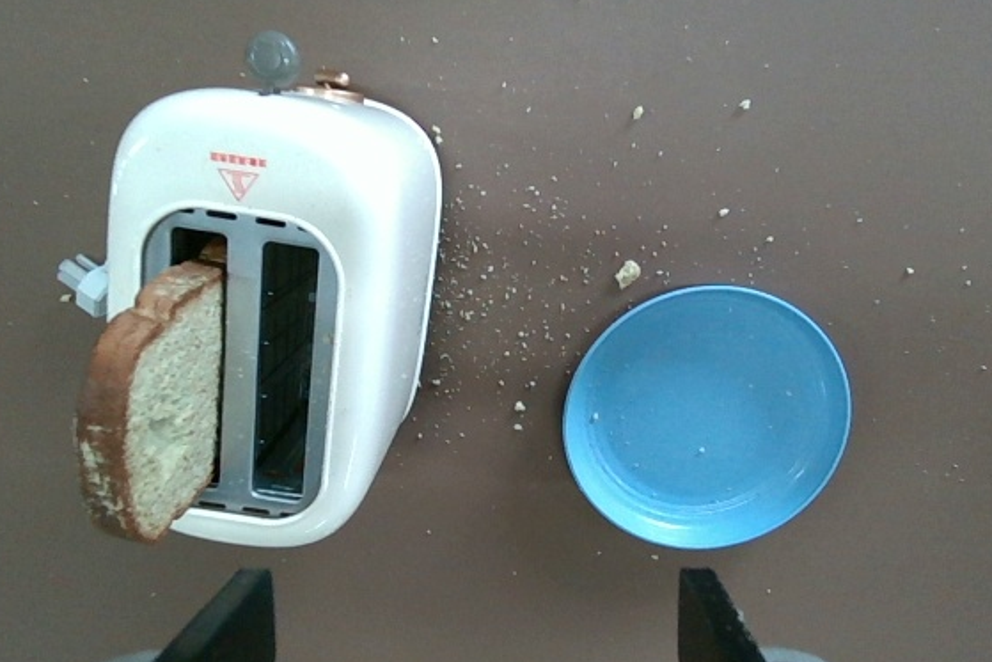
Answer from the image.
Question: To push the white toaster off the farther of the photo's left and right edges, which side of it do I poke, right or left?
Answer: Left.

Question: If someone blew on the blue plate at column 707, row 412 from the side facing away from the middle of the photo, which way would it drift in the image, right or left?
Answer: Left.

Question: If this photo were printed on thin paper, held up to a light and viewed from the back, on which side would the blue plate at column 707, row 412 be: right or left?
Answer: Left.

